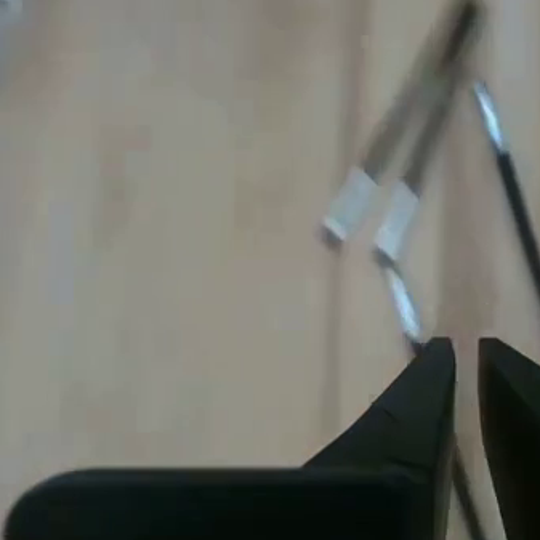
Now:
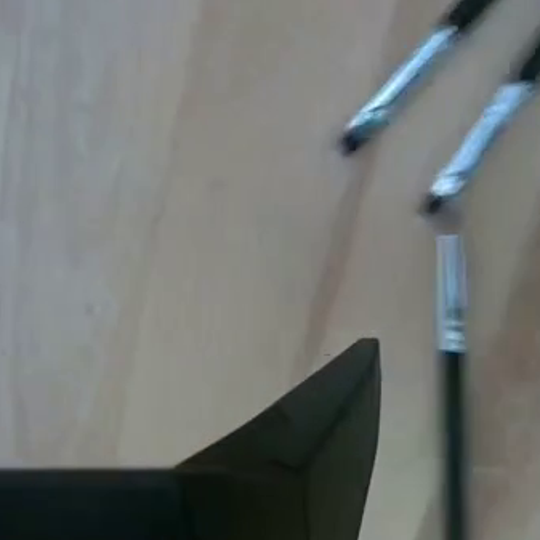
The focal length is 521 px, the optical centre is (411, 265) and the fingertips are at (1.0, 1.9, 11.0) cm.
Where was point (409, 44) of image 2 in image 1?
[343, 177]
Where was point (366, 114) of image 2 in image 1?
[333, 217]
